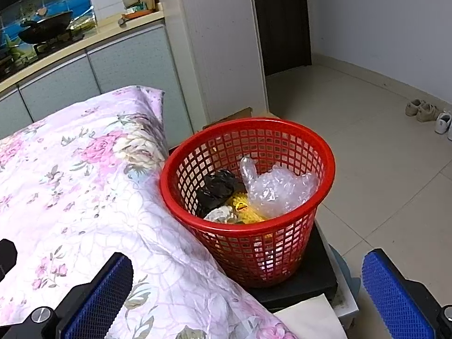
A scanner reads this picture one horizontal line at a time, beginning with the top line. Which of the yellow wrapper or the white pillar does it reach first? the white pillar
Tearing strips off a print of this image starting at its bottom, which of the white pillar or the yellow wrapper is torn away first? the yellow wrapper
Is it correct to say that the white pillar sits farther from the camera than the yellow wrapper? yes
